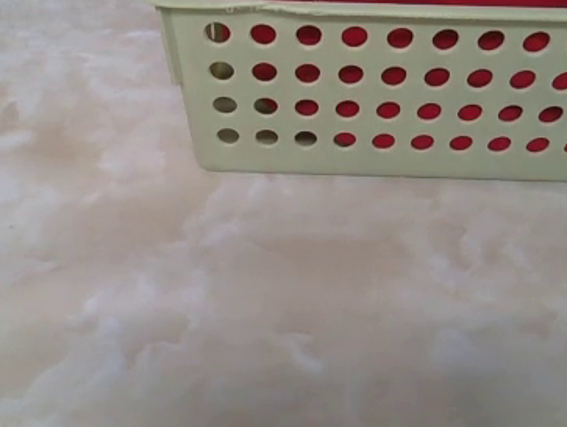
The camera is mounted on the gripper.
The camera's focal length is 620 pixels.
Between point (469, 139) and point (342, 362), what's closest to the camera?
Point (342, 362).
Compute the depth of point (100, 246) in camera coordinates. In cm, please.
22.8 centimetres.
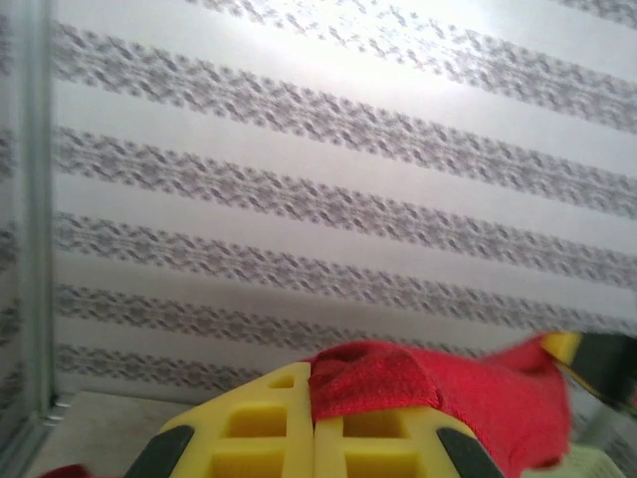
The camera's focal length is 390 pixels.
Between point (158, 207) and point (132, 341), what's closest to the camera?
Point (158, 207).
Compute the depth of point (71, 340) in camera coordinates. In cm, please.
71.3 centimetres.
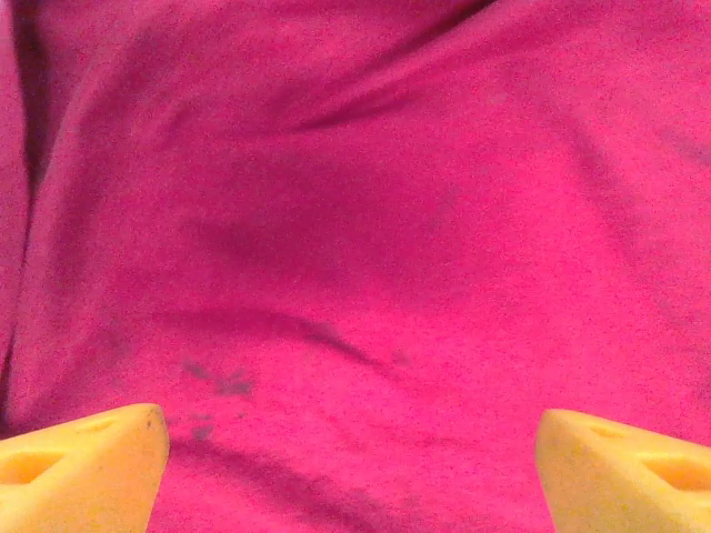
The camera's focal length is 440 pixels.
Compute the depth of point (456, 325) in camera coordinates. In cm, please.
19.0 centimetres.
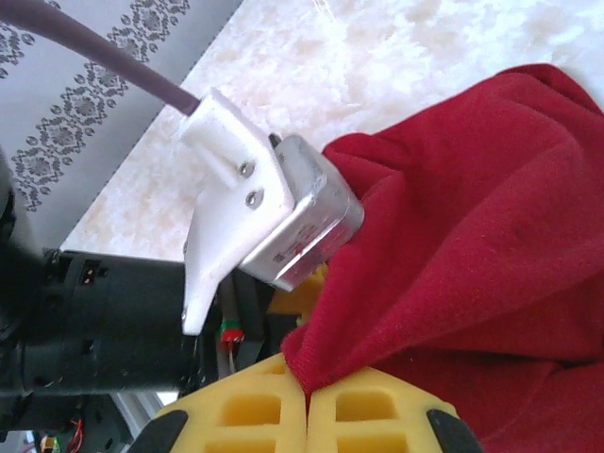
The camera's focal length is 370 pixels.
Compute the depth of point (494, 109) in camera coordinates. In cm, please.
26.9 centimetres.
